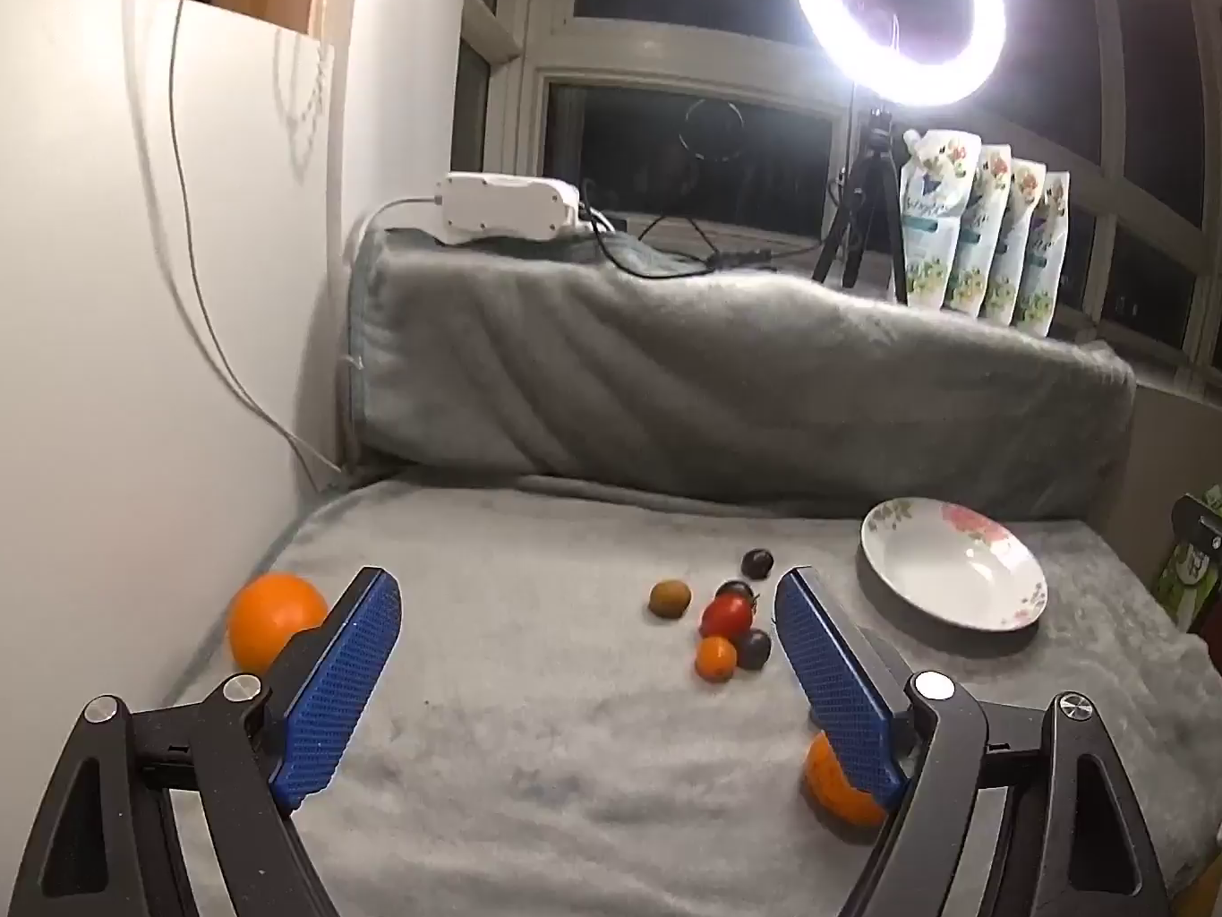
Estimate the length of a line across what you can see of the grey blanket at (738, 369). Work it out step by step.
Real size: about 20.2 cm
Edge pixels: (722, 500), (751, 270)
Apparent size = sqrt((751 - 722)^2 + (500 - 270)^2) = 232 px
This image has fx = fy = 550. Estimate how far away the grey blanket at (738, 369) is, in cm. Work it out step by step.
Depth = focal length * real size / apparent size = 550 * 20.2 / 232 = 47.9 cm
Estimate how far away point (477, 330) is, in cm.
44.3
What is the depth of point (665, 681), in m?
0.301
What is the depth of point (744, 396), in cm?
42.7
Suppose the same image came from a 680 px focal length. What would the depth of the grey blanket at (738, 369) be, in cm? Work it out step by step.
Depth = focal length * real size / apparent size = 680 * 20.2 / 232 = 59.2 cm
